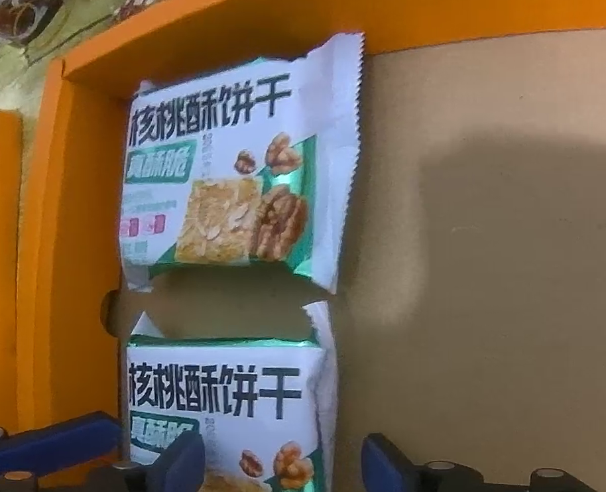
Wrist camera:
How far off is the spot at (581, 32) from whoever took this picture (m)? Roughly 0.147 metres
What's the range from the camera to the spot at (542, 187) (m)? Roughly 0.148 metres
Distance from camera to the spot at (342, 214): does it exceed 0.2 metres? (yes/no) No
Less than 0.22 metres from the camera: is that where the spot at (536, 371) is? (yes/no) Yes
For the spot at (558, 47) and the spot at (7, 390), whose distance to the camera is larger? The spot at (7, 390)
Give me the depth of the spot at (585, 22). [m] Roughly 0.143 metres
